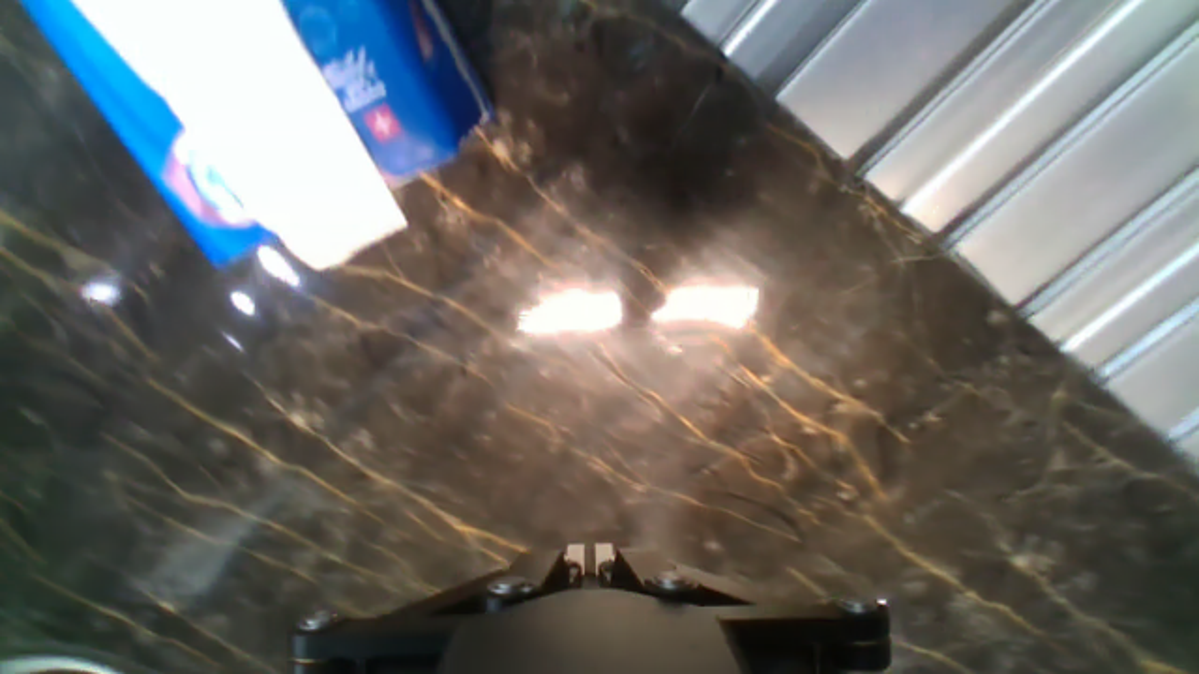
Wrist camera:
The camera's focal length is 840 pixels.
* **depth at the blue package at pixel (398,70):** 9.0 inches.
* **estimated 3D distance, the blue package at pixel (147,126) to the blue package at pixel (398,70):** 3.1 inches.
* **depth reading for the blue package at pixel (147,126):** 9.7 inches.
